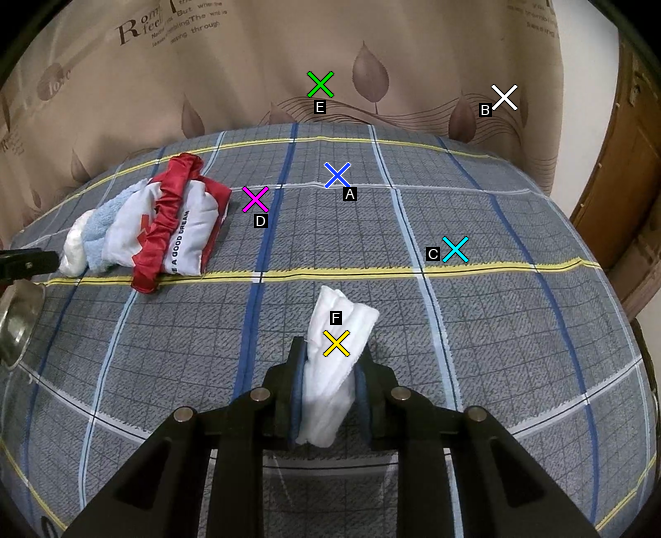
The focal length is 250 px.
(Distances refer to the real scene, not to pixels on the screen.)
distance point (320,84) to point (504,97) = 29.3 cm
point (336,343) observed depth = 9.8 cm
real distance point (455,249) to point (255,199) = 17.0 cm
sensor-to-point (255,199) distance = 21.1 cm
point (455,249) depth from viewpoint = 16.7 cm
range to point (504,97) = 25.0 cm
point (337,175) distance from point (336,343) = 18.7 cm
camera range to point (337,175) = 23.4 cm
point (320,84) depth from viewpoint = 27.0 cm
